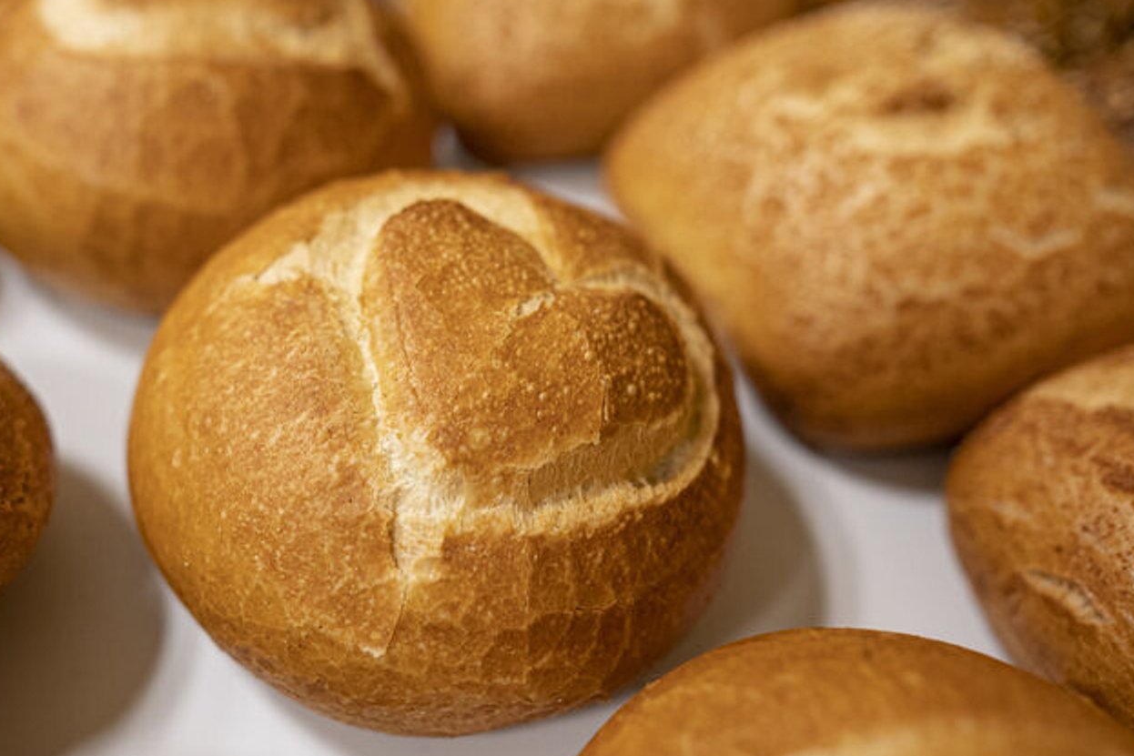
The golden brown bread roll seen at (438, 453) is roughly 92 mm across.
From the lens, the golden brown bread roll seen at (438, 453) is about 202 mm away.
